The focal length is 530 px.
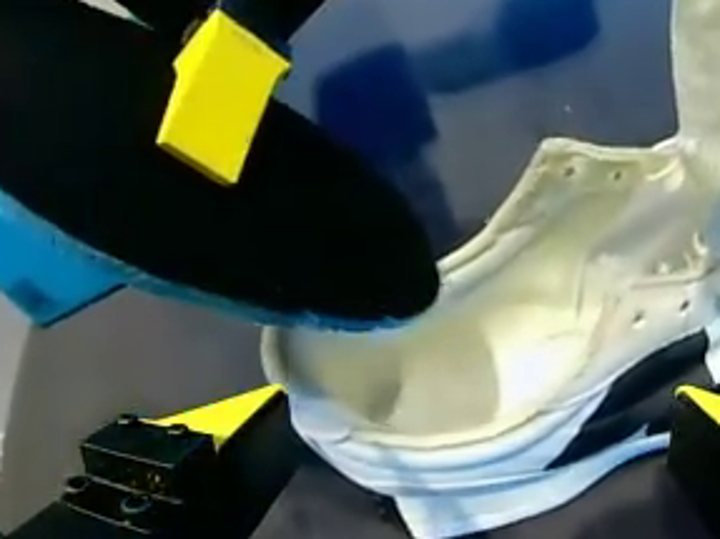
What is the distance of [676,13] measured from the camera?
0.118m

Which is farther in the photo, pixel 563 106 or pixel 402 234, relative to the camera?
pixel 563 106

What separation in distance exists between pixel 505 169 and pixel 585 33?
168mm

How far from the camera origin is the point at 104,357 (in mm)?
412

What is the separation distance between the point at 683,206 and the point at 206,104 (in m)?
0.154

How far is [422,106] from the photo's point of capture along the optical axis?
41.4cm

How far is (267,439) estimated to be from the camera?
108 mm

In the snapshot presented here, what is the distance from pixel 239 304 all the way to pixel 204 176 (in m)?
0.033

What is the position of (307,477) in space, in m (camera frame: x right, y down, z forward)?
(-0.032, 0.109, 0.265)

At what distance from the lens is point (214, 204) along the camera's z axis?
113mm

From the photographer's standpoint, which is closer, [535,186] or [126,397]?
[535,186]

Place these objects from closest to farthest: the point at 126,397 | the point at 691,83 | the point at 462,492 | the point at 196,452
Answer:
the point at 196,452
the point at 691,83
the point at 462,492
the point at 126,397

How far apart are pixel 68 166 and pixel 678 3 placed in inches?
6.18

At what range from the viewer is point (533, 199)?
0.168 meters

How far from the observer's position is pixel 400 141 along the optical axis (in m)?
0.400

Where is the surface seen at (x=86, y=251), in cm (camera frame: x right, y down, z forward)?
(-4.9, -0.1, 8.5)

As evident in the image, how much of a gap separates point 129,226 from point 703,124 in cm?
16.2

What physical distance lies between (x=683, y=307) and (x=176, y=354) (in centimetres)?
33.3

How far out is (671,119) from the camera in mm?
288

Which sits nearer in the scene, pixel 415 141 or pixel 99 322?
pixel 415 141

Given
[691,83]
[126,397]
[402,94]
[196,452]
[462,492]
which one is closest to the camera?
[196,452]

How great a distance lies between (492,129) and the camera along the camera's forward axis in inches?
14.17

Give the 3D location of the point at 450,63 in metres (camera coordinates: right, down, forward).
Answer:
(0.076, -0.181, 0.439)
